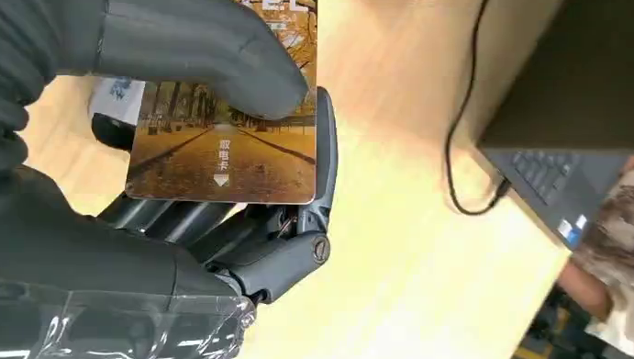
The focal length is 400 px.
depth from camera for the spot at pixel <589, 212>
51.8cm

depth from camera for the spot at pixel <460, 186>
39.7cm

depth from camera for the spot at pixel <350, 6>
29.2cm

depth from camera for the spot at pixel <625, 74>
29.3cm

